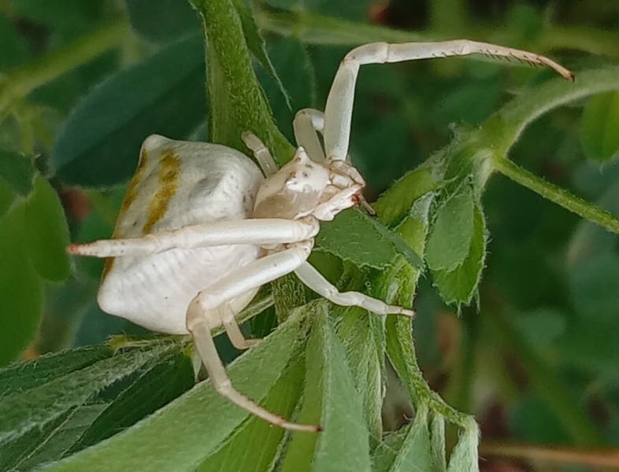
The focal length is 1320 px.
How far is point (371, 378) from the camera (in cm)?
3.5
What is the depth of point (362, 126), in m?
0.064
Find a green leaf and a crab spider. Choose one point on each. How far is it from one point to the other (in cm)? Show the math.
Green leaf: at (132, 116), depth ≈ 4.8 cm
Crab spider: at (245, 221), depth ≈ 4.1 cm
Difference in the image plane ≈ 0.6 cm
Depth difference = 4.8 - 4.1 = 0.7 cm
Total distance = √(difference in the image plane² + depth difference²) = √(0.6² + 0.7²) = 0.9 cm
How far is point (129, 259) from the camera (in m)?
0.039
